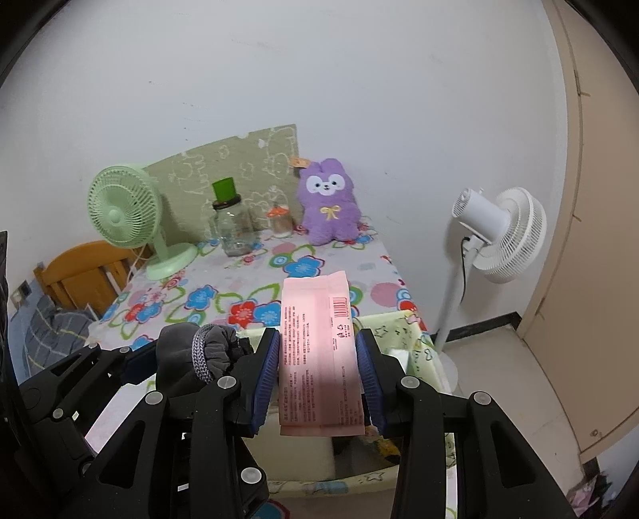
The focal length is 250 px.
[request] To focus on the pink tissue pack near [320, 386] instead of the purple plush rabbit near [324, 190], should a photographer set the lens farther or nearer?
[reply] Nearer
[request] Would a student be correct in claiming the camera is closer to the pink tissue pack near [320, 386] than to the purple plush rabbit near [324, 190]?
[reply] Yes
